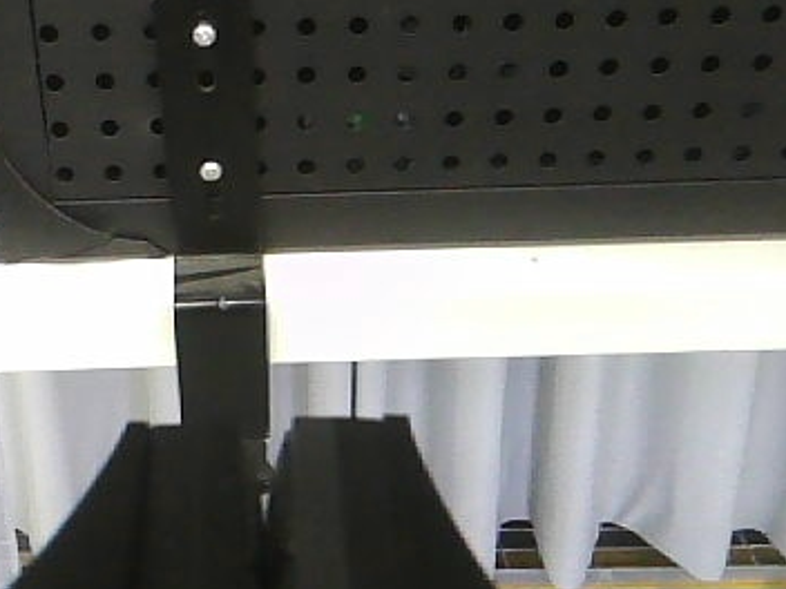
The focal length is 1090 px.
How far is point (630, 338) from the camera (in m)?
0.36
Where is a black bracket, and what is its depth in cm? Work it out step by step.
Location: (204, 23)
Opposite edges: (177, 227), (260, 224)
Span in pixels = sqrt((260 - 177)**2 + (227 - 224)**2) = 83 px
Real span ~ 2.8 cm
Depth = focal length * real span / span in pixels = 1090 * 2.8 / 83 = 36.8 cm
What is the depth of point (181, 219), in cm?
36.5
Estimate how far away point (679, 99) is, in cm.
35.4
